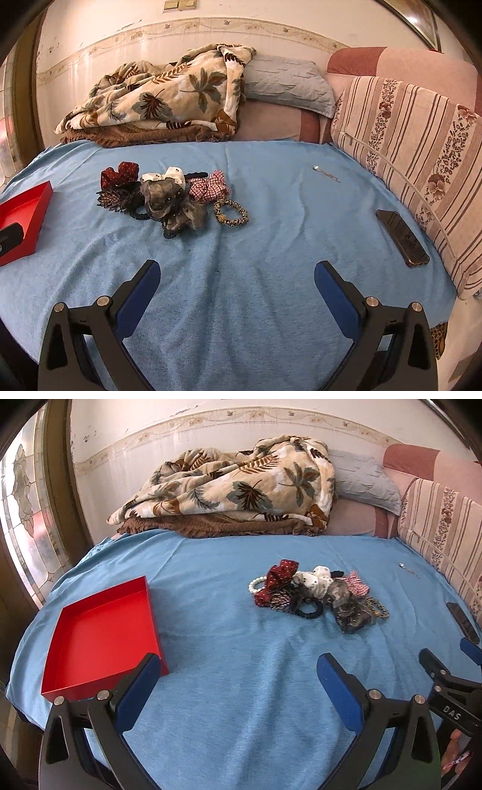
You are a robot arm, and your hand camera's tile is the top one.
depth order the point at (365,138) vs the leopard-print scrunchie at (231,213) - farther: the point at (365,138)
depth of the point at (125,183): 28 cm
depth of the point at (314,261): 24 cm
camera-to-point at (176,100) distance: 50 cm
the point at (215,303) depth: 18 cm
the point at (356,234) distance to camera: 28 cm
